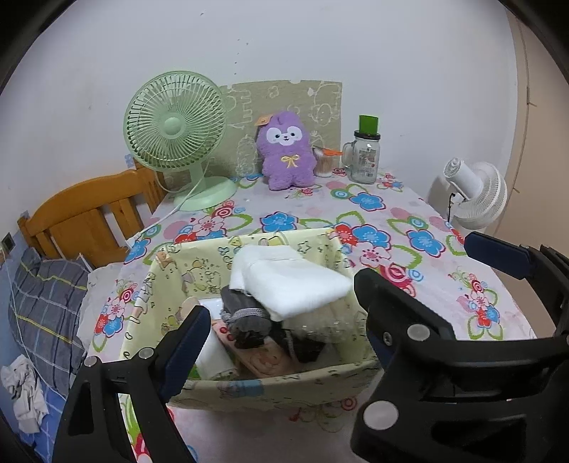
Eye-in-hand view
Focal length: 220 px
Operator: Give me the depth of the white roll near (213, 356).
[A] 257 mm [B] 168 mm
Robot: B
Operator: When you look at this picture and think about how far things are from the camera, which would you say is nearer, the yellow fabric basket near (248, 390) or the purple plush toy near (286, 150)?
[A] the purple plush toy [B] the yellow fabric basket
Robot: B
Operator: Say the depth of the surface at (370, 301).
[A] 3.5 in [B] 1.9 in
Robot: A
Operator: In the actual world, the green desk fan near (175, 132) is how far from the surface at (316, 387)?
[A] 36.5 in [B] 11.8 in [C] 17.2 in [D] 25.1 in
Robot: C
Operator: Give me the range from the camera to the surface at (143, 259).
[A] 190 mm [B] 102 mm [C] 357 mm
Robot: C
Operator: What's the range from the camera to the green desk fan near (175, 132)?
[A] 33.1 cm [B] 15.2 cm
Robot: A
